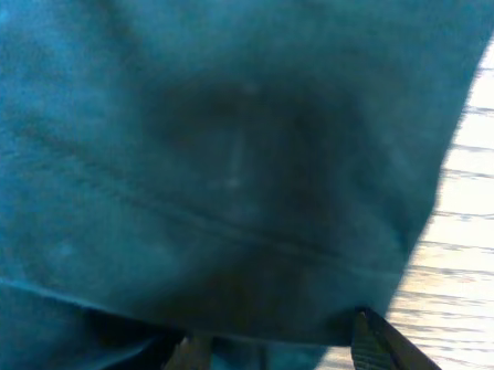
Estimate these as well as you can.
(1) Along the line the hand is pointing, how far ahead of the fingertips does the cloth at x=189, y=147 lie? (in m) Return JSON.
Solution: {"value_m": 0.024}
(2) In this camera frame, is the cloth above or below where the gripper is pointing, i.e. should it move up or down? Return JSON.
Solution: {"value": "up"}
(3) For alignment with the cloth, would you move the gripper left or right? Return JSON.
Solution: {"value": "left"}
